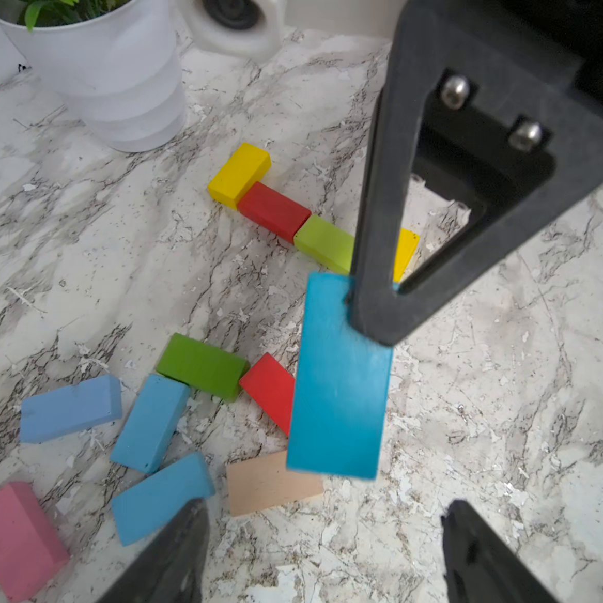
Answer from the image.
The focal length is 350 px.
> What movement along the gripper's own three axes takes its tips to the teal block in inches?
Right by 0.2 in; up by 1.1 in; forward by 0.8 in
